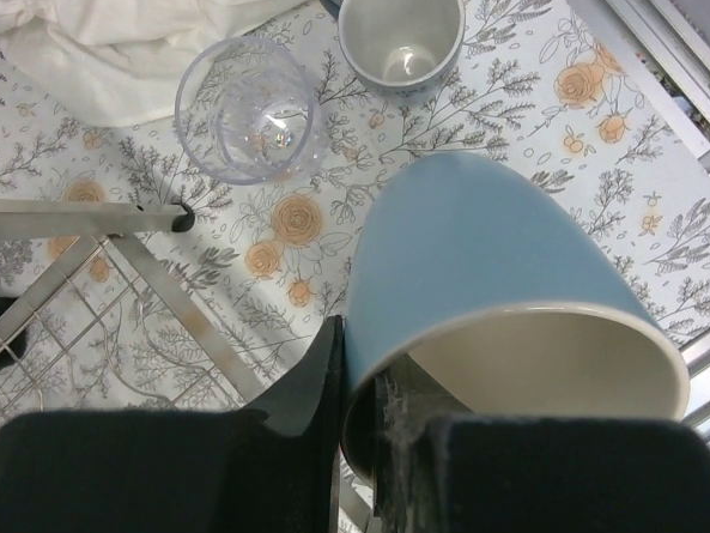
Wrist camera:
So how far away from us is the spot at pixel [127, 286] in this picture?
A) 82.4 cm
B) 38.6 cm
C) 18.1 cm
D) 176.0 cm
B
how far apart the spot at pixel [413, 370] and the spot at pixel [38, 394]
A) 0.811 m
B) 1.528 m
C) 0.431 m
C
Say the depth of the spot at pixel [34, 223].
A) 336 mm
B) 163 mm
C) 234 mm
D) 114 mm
C
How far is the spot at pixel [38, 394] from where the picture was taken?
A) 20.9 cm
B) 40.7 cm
B
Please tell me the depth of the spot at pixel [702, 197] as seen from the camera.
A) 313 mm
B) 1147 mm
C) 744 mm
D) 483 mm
A
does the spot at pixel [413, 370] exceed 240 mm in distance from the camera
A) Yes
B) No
B
